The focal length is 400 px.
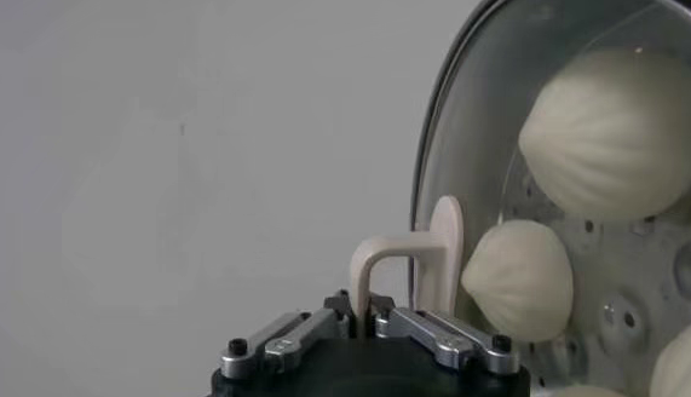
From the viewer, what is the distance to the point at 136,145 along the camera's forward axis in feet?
1.524

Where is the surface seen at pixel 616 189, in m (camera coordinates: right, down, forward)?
(0.116, -0.004, 0.171)

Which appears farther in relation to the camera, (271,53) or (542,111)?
(271,53)

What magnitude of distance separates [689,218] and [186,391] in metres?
0.534

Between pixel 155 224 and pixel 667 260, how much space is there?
0.477m

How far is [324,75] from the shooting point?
46.9 cm

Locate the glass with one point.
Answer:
[478,138]

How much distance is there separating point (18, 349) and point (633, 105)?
0.654 m

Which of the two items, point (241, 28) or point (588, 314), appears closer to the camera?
point (588, 314)

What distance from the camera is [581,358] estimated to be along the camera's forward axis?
22.3 cm

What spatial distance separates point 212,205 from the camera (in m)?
0.477

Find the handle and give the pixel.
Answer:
[450, 247]

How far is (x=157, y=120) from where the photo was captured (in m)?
0.463

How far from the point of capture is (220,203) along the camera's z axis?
1.565 ft

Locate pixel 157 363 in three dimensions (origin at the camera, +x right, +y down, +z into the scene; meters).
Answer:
(-0.238, 0.209, 0.490)

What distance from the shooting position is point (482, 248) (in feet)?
0.877

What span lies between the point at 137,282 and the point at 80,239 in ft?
0.281

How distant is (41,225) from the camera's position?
46.7cm

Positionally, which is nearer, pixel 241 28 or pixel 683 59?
pixel 683 59
